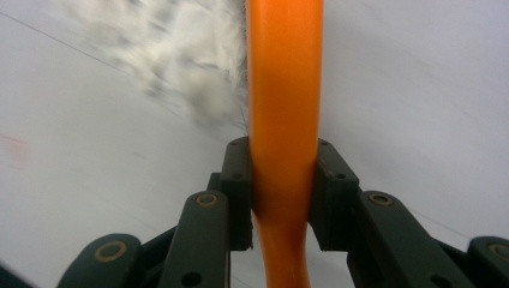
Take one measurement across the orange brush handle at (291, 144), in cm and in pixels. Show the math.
Physical span ≈ 2.2 cm
Opposite edges: (250, 144), (316, 144)
Apparent span = 316 - 250 = 66 px
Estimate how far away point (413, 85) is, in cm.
13.4
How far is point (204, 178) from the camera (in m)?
0.17
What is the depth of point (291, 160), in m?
0.08
